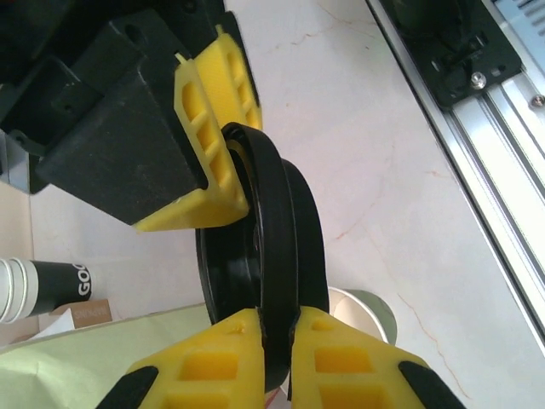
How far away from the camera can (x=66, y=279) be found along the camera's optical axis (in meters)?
0.489

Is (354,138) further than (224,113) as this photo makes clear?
Yes

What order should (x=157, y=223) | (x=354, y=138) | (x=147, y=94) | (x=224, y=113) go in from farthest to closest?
(x=354, y=138)
(x=224, y=113)
(x=157, y=223)
(x=147, y=94)

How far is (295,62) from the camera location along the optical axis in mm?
404

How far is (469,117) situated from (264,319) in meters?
0.304

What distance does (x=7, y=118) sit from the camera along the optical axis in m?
0.101

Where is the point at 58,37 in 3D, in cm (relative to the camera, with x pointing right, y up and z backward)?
(-5.1, 4.0, -7.9)

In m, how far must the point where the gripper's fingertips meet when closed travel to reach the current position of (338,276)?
0.260

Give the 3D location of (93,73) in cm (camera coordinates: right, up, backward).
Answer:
(-4.6, 3.4, -8.6)

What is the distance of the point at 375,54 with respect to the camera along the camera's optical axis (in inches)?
13.95

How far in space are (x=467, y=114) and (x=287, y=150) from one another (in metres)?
0.184

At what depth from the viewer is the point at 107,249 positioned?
1.740 feet

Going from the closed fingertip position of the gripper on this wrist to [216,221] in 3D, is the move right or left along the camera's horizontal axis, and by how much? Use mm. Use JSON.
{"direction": "left", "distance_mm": 22}

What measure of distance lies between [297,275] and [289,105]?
342 mm

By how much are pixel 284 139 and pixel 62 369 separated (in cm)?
29.8

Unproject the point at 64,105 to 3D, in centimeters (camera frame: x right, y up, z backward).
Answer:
(-5.9, 2.8, -9.4)

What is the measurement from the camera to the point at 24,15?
0.075 metres

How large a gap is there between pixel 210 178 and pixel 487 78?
11.79 inches

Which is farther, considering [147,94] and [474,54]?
[474,54]

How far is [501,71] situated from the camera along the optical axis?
28.9 centimetres

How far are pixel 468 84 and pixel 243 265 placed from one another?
274mm

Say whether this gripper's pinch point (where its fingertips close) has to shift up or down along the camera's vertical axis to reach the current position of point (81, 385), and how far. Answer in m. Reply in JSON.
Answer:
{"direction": "down", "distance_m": 0.075}

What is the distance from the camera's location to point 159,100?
0.083m

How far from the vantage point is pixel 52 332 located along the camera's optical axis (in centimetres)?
50.5

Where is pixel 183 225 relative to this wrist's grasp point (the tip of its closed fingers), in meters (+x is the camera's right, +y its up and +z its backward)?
(-0.033, 0.027, -0.024)

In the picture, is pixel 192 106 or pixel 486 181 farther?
pixel 486 181

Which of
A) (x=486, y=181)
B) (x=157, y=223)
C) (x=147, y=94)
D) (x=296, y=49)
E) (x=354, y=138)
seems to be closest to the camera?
(x=147, y=94)
